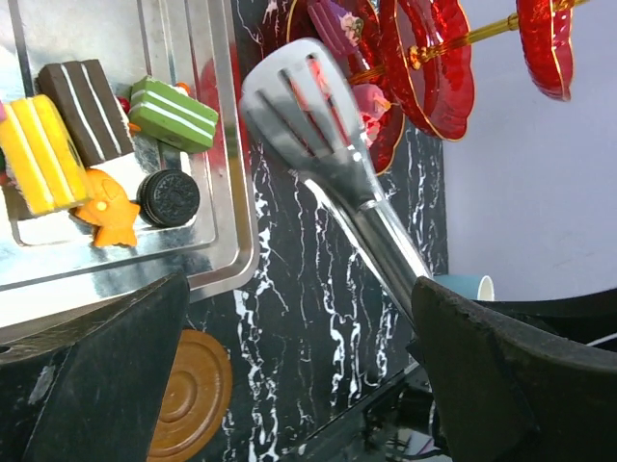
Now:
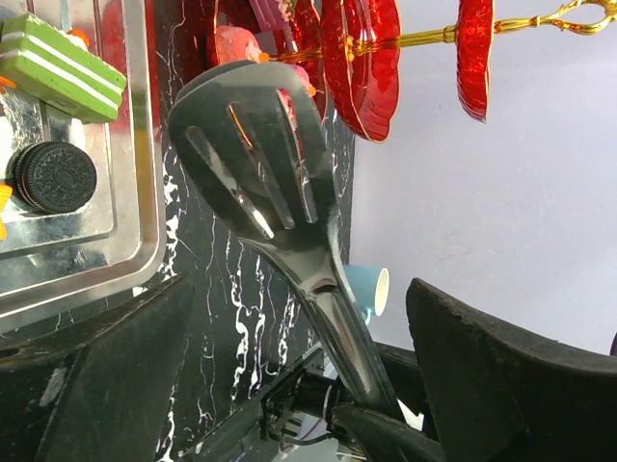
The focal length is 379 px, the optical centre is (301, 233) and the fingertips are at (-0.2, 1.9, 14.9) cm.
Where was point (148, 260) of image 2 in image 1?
[245, 266]
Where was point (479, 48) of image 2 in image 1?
[542, 26]
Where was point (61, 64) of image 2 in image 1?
[170, 109]
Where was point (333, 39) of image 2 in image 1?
[391, 50]
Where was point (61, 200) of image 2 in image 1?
[174, 215]
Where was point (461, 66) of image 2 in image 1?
[526, 49]
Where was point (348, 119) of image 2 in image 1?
[417, 121]
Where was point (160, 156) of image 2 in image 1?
[250, 177]
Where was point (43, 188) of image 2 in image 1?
[161, 205]
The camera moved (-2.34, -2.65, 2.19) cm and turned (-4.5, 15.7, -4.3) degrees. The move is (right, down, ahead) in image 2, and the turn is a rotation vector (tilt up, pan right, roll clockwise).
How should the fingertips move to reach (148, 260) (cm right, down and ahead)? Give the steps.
Match in image 1: (245, 266)
Lens distortion: small
Corrected for the turn = (245, 266) rotated by (4.5, -15.7, 4.3) degrees = (130, 229)
Disparity in y = 229 − 260 = -31 px
Pixels from centre = 229 − 233 = -4 px
Depth = (focal length × move down − pixels from centre × move ahead) ÷ disparity = (379 × (-2.65) − (-4) × 2.19) ÷ (-31) = (-1004.35 − (-8.76)) ÷ (-31) = -995.59 ÷ (-31) = 32.1 cm
Right of the camera = (x − centre x) × depth ÷ focal length = (148 − 301) × 32.1 ÷ 379 = -13.0 cm
Down from the camera = (y − centre y) × depth ÷ focal length = (260 − 233) × 32.1 ÷ 379 = 2.3 cm
From the fingertips = (right, down, depth) − fingertips = (-13.0, 2.3, 32.1) − (-0.2, 1.9, 14.9) = (-12.8, 0.4, 17.2) cm
Between the fingers? no
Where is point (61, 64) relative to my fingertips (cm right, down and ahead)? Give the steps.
Match in image 1: (170, 109)
Lens distortion: small
Corrected for the turn = (170, 109) rotated by (4.5, -15.7, 4.3) degrees = (44, 38)
Disparity in y = 38 − 64 = -26 px
Pixels from centre = 38 − 233 = -195 px
Depth = (focal length × move down − pixels from centre × move ahead) ÷ disparity = (379 × (-2.65) − (-195) × 2.19) ÷ (-26) = (-1004.35 − (-427.05)) ÷ (-26) = -577.3 ÷ (-26) = 22.2 cm
Right of the camera ≈ -14.3 cm
Down from the camera ≈ -10.1 cm
From the fingertips = (right, down, depth) − fingertips = (-14.3, -10.1, 22.2) − (-0.2, 1.9, 14.9) = (-14.1, -12.0, 7.3) cm
Between the fingers? no
